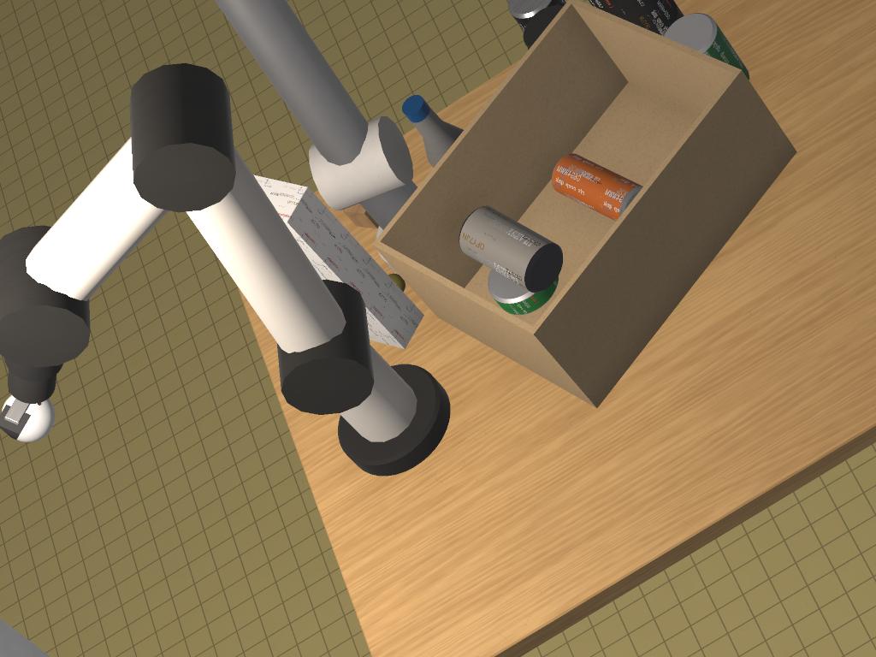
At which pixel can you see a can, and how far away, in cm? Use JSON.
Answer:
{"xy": [594, 186], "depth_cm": 350.8}

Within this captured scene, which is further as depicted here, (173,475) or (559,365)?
(173,475)

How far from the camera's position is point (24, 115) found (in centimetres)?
561.6

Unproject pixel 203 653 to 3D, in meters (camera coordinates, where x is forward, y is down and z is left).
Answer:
(4.641, 0.529, 0.383)

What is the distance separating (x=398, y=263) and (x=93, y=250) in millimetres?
467

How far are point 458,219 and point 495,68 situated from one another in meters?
1.538

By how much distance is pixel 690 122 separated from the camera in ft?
11.675

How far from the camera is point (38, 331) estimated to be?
318.7cm

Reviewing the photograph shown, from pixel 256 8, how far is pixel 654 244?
54.5 cm

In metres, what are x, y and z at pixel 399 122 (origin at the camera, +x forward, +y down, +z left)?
(5.087, -0.367, 0.070)

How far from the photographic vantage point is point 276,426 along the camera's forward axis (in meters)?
4.833

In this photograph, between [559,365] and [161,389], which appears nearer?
[559,365]

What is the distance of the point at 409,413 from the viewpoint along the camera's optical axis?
346.8cm

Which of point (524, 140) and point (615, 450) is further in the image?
point (524, 140)

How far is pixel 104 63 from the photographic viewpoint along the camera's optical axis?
18.313ft

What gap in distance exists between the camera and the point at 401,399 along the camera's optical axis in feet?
11.325

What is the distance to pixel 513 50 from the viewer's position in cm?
504.4

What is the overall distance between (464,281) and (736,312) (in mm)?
393
